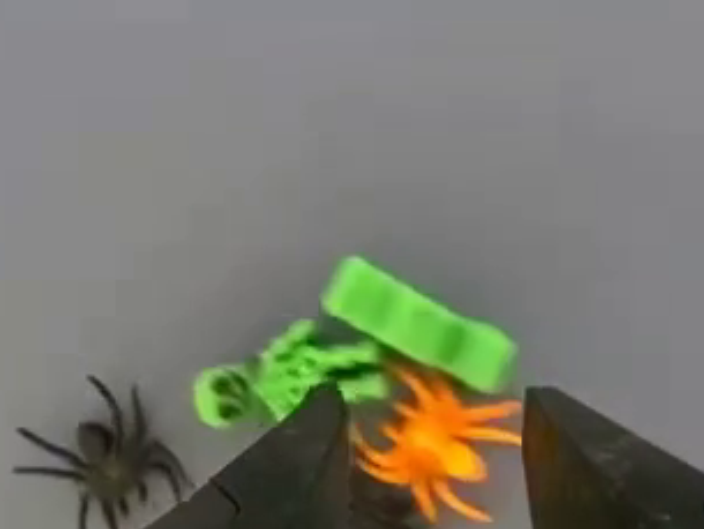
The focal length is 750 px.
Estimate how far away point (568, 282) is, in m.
0.140
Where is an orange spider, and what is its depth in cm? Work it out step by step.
Pixel: (432, 458)
Endpoints: (416, 505), (449, 389)
Apparent size = √((449 − 416)² + (505 − 389)²) = 121 px
Actual size ≈ 2.3 cm
Depth = focal length × actual size ÷ apparent size = 750 × 2.3 ÷ 121 = 14.3 cm
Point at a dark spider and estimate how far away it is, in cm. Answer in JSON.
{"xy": [114, 463], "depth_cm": 14.7}
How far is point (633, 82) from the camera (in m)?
0.137
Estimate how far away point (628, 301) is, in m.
0.139
